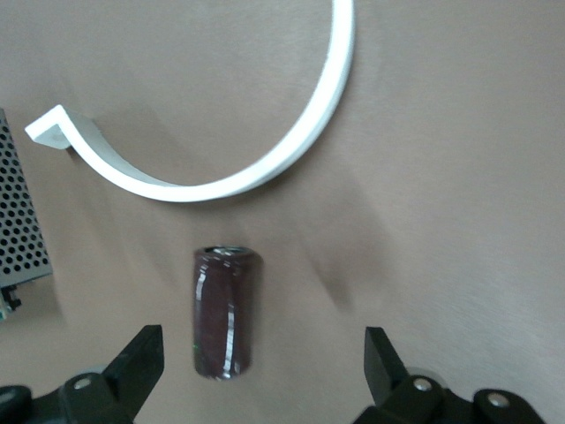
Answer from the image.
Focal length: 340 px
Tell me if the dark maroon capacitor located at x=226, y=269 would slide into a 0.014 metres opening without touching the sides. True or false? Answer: False
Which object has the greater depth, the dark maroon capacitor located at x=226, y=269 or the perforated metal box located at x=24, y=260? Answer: perforated metal box
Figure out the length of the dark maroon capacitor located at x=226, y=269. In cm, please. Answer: 6.5
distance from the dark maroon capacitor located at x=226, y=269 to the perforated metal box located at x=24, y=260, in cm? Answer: 12.9
